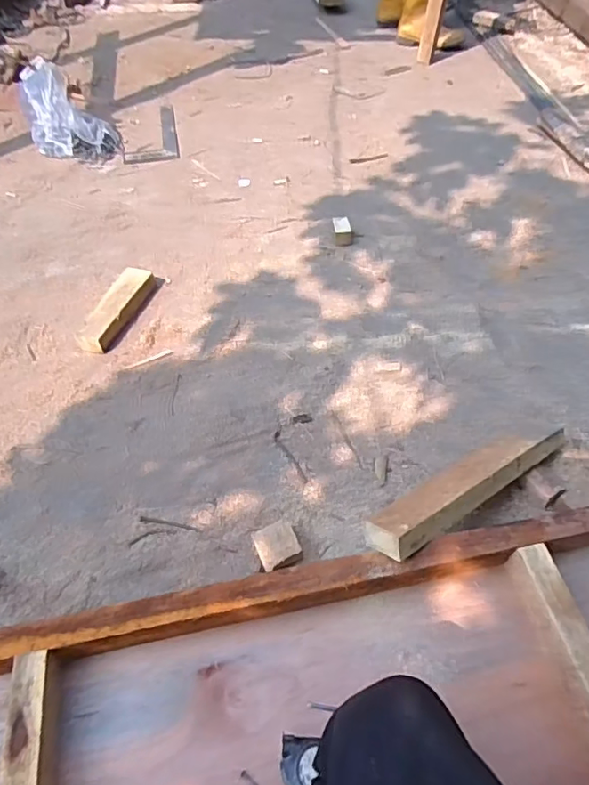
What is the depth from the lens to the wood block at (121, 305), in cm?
106.7
